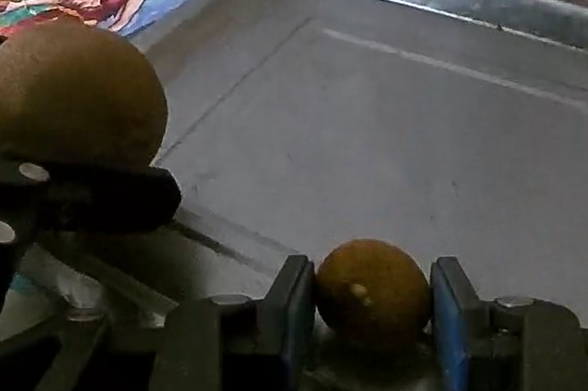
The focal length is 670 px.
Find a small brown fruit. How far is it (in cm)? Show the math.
Location: (372, 295)
Endpoints: (373, 238), (373, 355)
Apparent size = 355 − 238 = 117 px
Actual size ≈ 2.6 cm
Distance = focal length × actual size ÷ apparent size = 670 × 2.6 ÷ 117 = 14.9 cm
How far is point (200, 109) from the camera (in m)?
0.24
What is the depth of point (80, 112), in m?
0.16
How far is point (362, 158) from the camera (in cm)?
22.1
